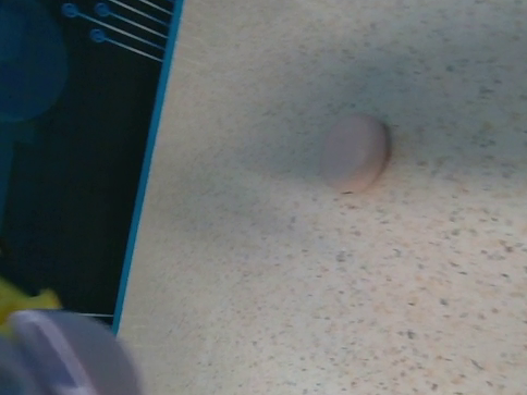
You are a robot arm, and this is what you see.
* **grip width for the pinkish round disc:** 44 mm
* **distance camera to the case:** 101 mm
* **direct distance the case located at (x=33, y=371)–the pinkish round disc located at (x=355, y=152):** 197 mm
